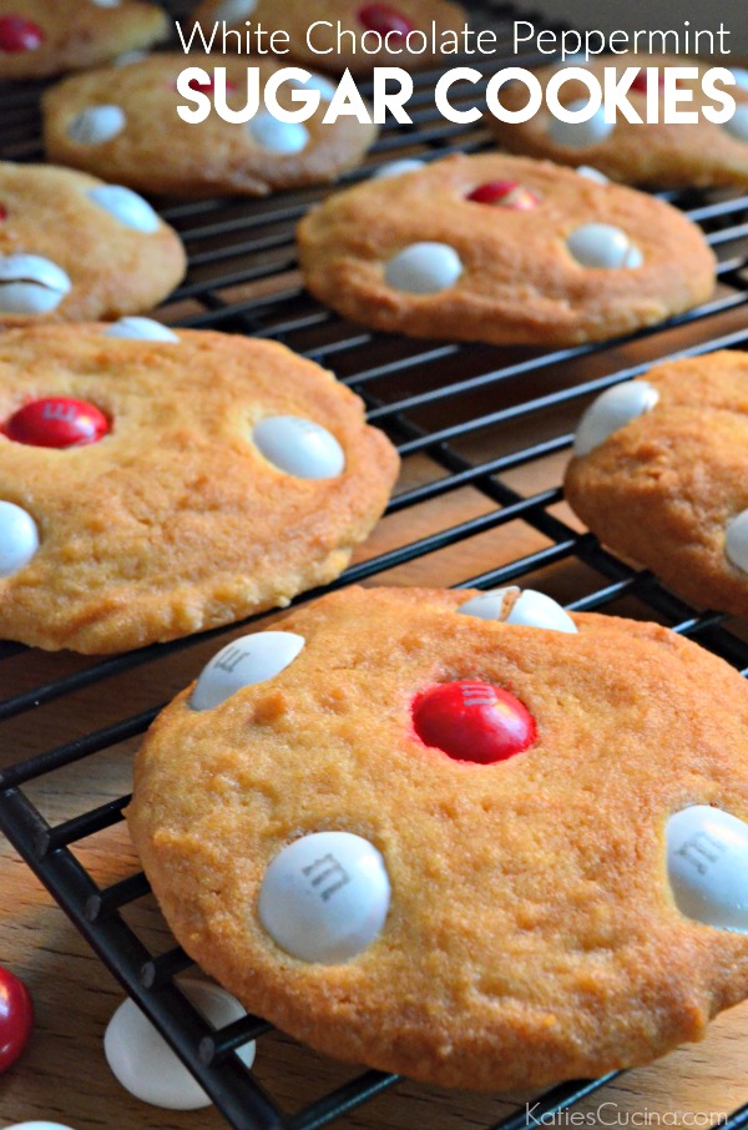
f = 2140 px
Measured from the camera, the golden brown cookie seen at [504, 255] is 33.1 centimetres away.
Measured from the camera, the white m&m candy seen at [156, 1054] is 21.7 centimetres away.
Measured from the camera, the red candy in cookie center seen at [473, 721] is 23.0 centimetres away.
